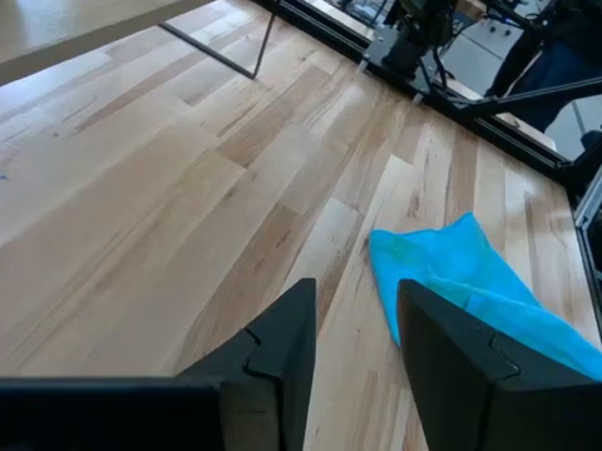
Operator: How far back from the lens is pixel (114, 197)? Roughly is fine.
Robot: Maybe 34 centimeters.
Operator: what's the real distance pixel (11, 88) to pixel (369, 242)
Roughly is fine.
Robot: Roughly 35 centimeters.
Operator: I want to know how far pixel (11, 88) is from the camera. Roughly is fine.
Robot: Its depth is about 38 centimeters.
